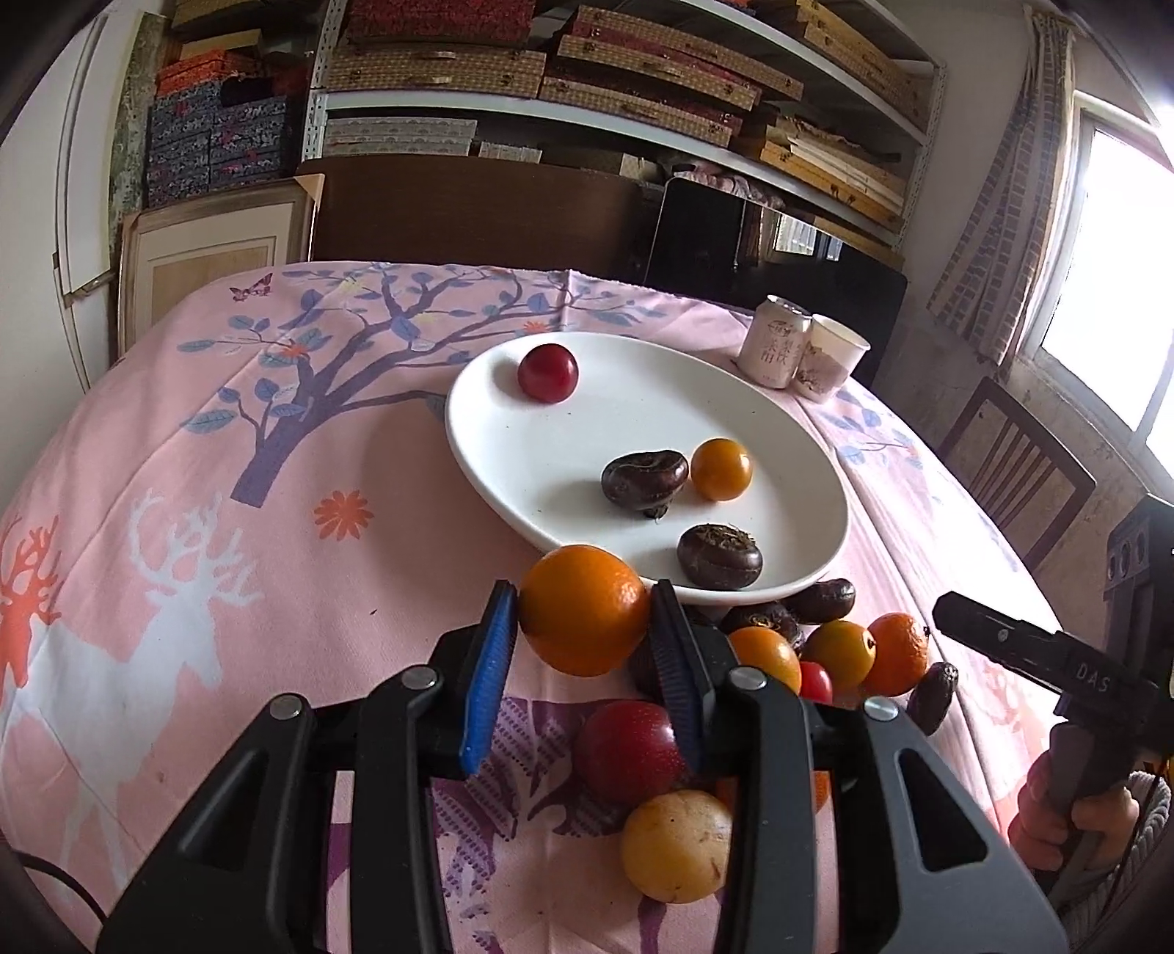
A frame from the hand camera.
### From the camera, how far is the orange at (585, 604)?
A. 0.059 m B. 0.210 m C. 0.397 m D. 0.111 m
D

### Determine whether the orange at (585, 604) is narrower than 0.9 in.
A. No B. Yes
A

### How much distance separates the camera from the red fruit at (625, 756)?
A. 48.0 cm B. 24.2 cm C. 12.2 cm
C

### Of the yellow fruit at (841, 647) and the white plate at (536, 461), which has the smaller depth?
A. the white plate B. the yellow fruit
B

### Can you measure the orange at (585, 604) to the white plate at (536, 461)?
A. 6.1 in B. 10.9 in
A

